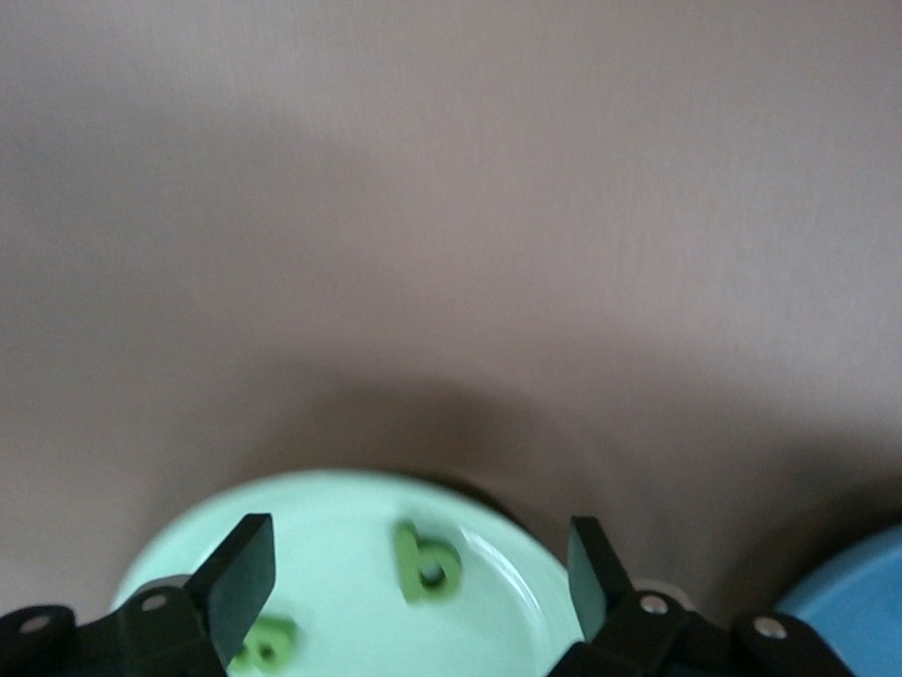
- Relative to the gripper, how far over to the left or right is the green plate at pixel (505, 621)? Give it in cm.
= 3.0 right
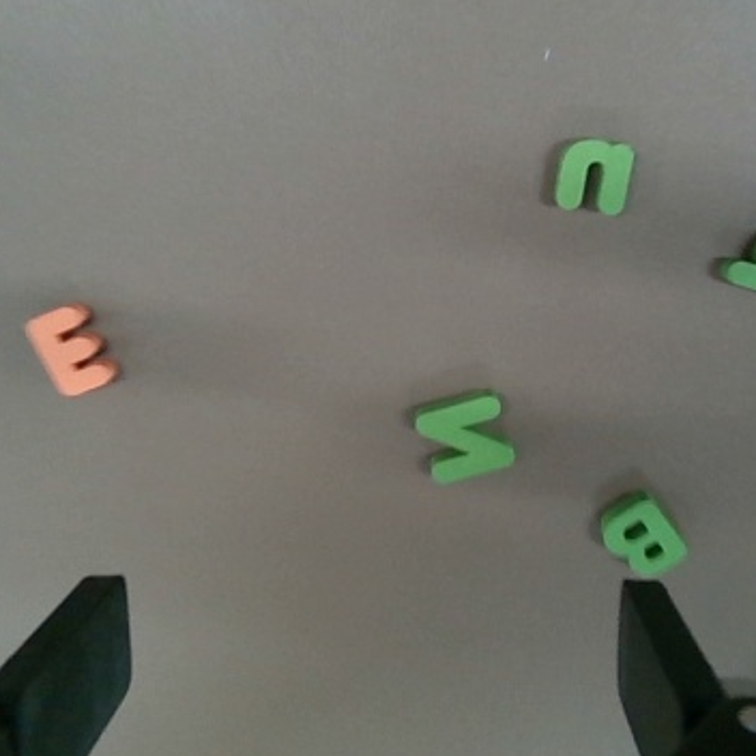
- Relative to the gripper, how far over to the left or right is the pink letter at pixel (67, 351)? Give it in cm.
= 12.0 left
